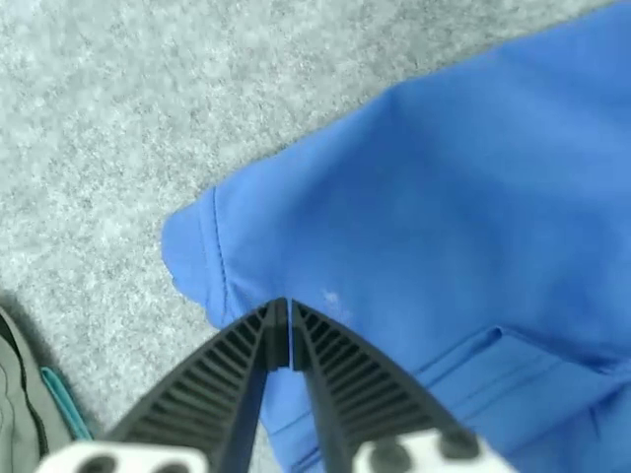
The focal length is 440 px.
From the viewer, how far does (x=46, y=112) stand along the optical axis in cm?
23.4

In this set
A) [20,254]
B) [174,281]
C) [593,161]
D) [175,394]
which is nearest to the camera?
[175,394]

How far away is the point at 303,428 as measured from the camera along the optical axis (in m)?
0.19

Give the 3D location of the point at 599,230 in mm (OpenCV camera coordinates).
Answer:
(112, -3, 176)

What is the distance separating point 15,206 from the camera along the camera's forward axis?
0.23m

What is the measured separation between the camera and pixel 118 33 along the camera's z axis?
230 millimetres

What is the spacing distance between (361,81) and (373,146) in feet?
0.13

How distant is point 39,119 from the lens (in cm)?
23.4

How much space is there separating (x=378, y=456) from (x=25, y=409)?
0.20m

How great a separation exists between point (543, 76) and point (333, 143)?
91mm

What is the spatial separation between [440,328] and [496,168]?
0.229 ft

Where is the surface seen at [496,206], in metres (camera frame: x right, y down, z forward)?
(0.075, -0.013, 0.185)

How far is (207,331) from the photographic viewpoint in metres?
0.21

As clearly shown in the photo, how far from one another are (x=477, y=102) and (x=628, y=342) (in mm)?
111

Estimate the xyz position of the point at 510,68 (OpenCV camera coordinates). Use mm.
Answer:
(82, -71, 186)

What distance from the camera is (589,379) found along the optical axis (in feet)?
0.55

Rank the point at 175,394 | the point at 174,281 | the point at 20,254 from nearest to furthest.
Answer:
1. the point at 175,394
2. the point at 174,281
3. the point at 20,254

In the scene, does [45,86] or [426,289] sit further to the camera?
[45,86]

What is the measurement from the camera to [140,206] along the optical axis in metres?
0.22

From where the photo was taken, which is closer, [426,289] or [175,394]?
[175,394]

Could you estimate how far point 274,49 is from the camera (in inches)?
8.39

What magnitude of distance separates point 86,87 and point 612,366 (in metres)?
0.27

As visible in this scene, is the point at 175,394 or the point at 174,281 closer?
the point at 175,394
